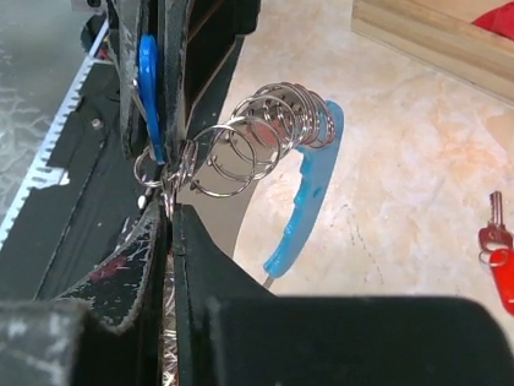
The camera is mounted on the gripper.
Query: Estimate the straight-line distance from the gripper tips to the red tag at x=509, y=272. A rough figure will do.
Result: 31 cm.
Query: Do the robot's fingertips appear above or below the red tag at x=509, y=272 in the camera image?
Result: Above.
